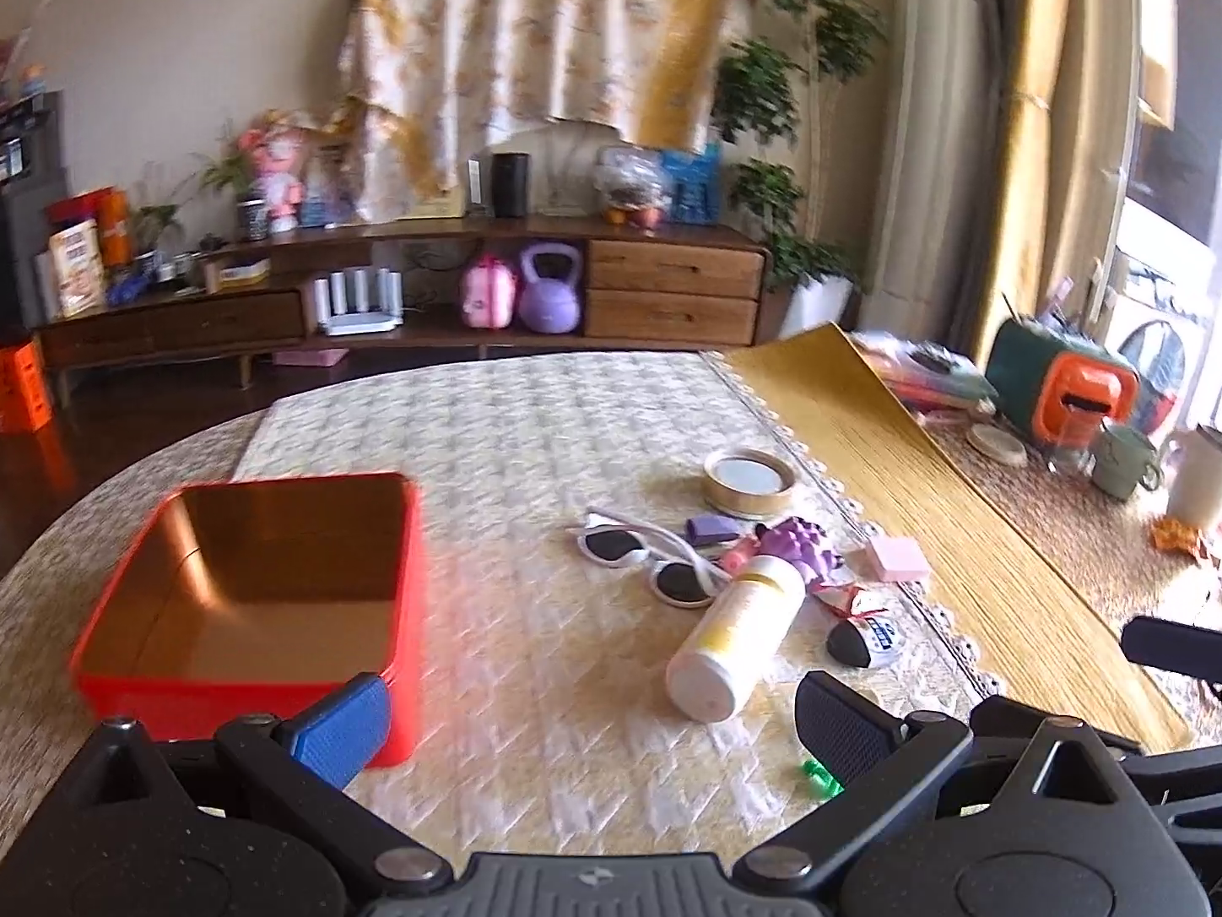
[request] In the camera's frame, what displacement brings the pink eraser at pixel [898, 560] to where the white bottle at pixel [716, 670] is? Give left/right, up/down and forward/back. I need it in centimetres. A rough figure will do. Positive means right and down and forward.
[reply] [-17, 5, -14]
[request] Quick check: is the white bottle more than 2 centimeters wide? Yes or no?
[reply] yes
